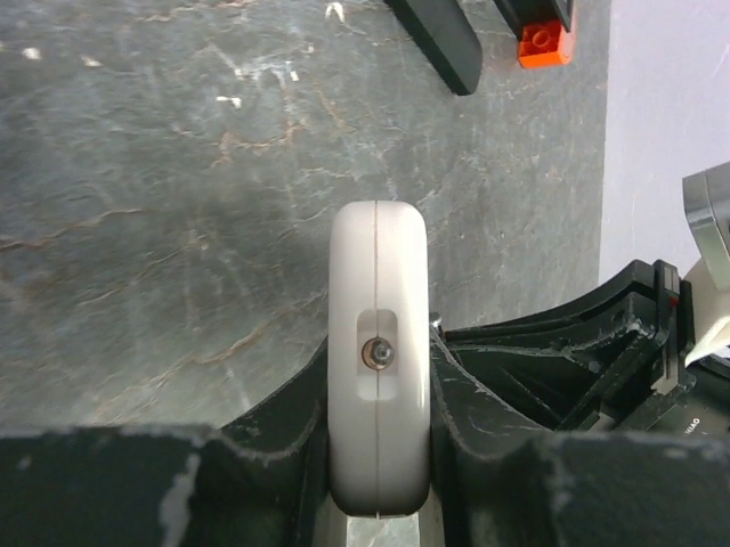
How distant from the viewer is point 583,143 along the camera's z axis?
22.22 inches

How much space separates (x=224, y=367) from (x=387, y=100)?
14.7 cm

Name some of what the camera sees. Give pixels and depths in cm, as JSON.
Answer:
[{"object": "white remote control", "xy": [378, 377], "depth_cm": 8.1}]

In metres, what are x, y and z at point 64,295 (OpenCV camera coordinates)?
(-0.078, 0.006, 0.131)

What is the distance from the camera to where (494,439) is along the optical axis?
0.070 meters

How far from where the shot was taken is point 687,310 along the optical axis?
0.209m

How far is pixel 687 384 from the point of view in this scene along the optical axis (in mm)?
190

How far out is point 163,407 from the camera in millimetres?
157

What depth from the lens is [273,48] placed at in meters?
0.181

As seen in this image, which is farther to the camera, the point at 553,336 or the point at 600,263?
the point at 600,263

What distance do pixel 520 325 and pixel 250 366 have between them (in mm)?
152

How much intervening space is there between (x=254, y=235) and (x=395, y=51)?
12.6cm

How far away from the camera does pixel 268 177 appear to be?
184 mm

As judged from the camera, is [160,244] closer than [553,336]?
Yes

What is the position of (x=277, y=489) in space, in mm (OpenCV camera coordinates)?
(-11, 27, 63)

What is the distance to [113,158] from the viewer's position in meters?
0.139

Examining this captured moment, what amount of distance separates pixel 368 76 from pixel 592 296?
15.6cm

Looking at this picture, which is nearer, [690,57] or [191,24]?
[191,24]
